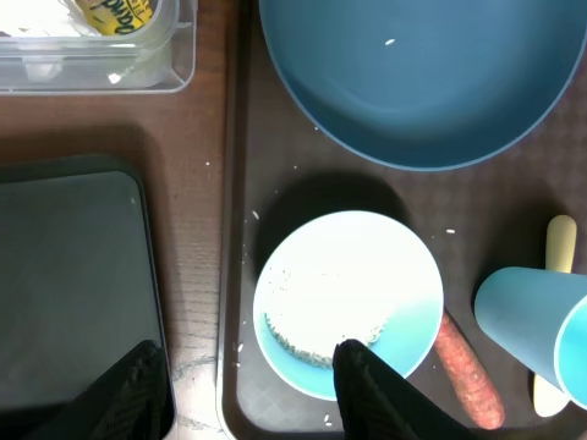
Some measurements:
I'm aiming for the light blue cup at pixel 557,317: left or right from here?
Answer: right
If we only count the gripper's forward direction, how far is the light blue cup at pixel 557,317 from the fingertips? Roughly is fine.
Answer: roughly 10 centimetres
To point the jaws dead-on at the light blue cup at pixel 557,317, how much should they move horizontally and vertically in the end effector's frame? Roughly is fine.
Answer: right 17 centimetres / down 7 centimetres
